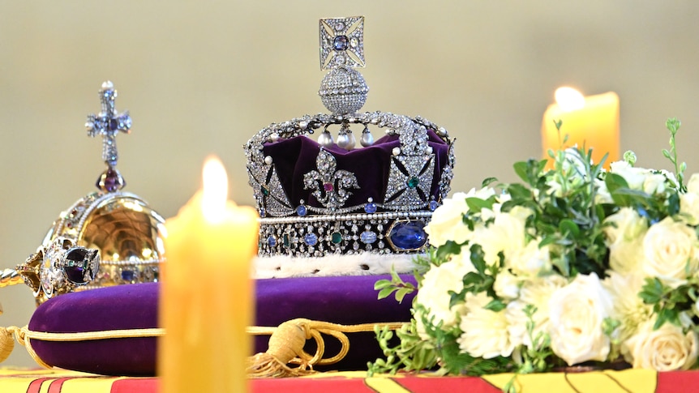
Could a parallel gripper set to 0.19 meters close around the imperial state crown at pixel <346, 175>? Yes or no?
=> No.
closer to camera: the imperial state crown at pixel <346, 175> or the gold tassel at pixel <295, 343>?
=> The nearer one is the gold tassel.
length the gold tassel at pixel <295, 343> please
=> It comes to about 0.17 meters.
